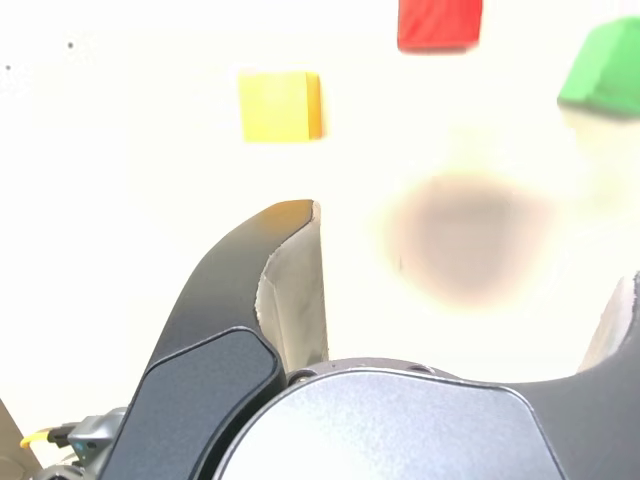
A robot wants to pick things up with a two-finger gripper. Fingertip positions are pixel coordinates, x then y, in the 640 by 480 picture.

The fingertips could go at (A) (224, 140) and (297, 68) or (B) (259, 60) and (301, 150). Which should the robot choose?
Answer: B

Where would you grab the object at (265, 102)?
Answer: [[260, 33], [303, 171]]

